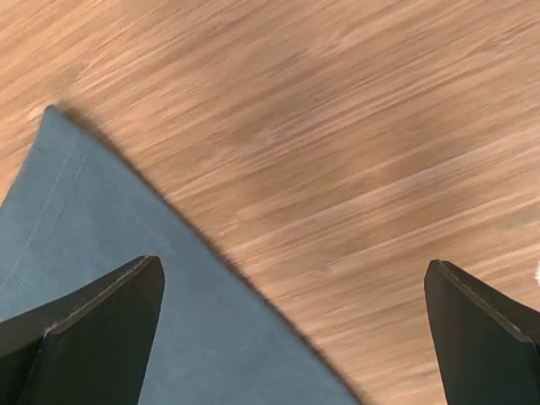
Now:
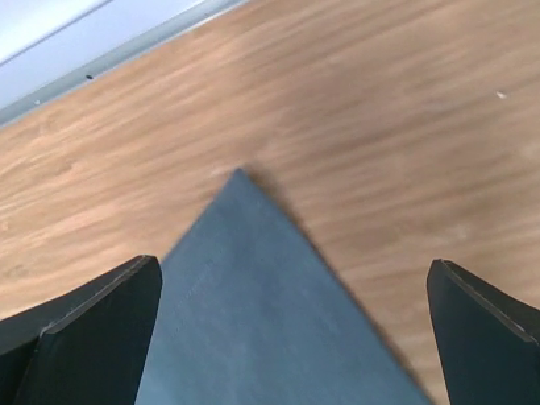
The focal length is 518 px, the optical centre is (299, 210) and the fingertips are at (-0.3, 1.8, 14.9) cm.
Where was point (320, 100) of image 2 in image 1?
[121, 25]
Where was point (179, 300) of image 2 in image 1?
[21, 247]
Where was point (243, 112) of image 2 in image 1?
[49, 48]
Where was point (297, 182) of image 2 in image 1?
[111, 112]
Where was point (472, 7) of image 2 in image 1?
out of view
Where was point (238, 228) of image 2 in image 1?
[62, 167]
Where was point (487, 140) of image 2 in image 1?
[277, 44]
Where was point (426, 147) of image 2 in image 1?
[224, 58]
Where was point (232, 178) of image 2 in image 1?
[49, 118]
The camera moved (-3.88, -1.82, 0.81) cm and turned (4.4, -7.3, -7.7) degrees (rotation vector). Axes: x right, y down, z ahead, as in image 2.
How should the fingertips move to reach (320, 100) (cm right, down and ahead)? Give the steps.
Match in image 1: (121, 25)
Lens distortion: small
Without the rotation = (121, 25) rotated by (-4.4, 7.3, 7.7) degrees = (217, 57)
Disparity in x = 217 − 320 = -103 px
Pixels from centre = 217 − 299 = -82 px
Depth = (focal length × move right − pixels from centre × move ahead) ÷ disparity = (518 × (-3.88) − (-82) × 0.81) ÷ (-103) = (-2009.84 − (-66.42)) ÷ (-103) = -1943.42 ÷ (-103) = 18.9 cm
Right of the camera = (x − centre x) × depth ÷ focal length = (320 − 299) × 18.9 ÷ 518 = 0.8 cm
Down from the camera = (y − centre y) × depth ÷ focal length = (100 − 210) × 18.9 ÷ 518 = -4.0 cm
Offset = (right, down, depth) − fingertips = (0.8, -4.0, 18.9) − (-0.3, 1.8, 14.9) = (1.1, -5.8, 4.0) cm
Between the fingers? no
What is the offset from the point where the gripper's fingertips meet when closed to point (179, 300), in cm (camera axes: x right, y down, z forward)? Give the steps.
Match in image 1: (21, 247)
Lens distortion: small
Without the rotation = (21, 247) rotated by (-4.4, 7.3, 7.7) degrees = (95, 252)
Disparity in x = 95 − 179 = -84 px
Pixels from centre = 95 − 299 = -204 px
Depth = (focal length × move right − pixels from centre × move ahead) ÷ disparity = (518 × (-3.88) − (-204) × 0.81) ÷ (-84) = (-2009.84 − (-165.24)) ÷ (-84) = -1844.6 ÷ (-84) = 22.0 cm
Right of the camera = (x − centre x) × depth ÷ focal length = (179 − 299) × 22.0 ÷ 518 = -5.1 cm
Down from the camera = (y − centre y) × depth ÷ focal length = (300 − 210) × 22.0 ÷ 518 = 3.8 cm
Offset = (right, down, depth) − fingertips = (-5.1, 3.8, 22.0) − (-0.3, 1.8, 14.9) = (-4.8, 2.0, 7.1) cm
Between the fingers? no
